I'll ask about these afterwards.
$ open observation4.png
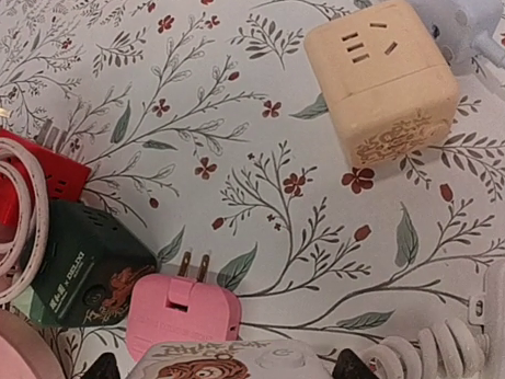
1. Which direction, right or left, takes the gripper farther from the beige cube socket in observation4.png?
Left
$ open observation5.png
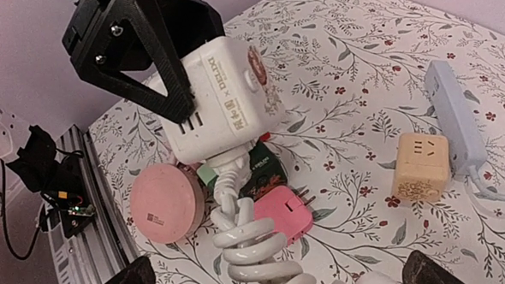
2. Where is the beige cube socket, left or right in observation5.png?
Right
